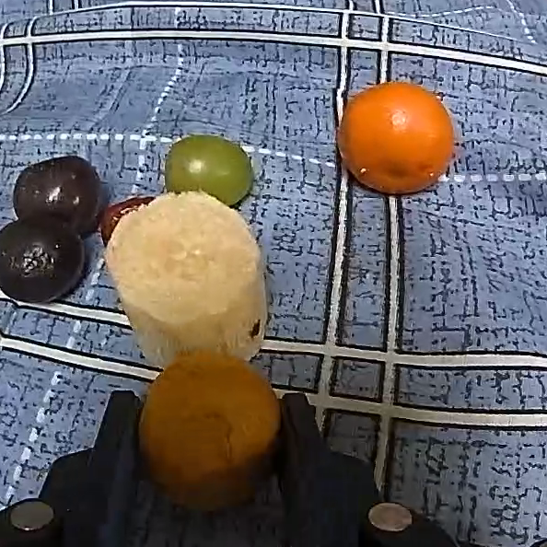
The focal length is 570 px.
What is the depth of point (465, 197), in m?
0.165
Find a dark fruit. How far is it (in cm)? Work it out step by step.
Position in the image: (39, 254)
Endpoints: (37, 217), (37, 302)
Apparent span = 302 - 217 = 85 px
Real span ≈ 2.5 cm
Depth = focal length · real span / apparent span = 570 · 2.5 / 85 = 16.8 cm
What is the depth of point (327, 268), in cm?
15.4
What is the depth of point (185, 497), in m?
0.104
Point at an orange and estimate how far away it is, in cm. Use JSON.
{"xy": [397, 138], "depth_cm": 15.0}
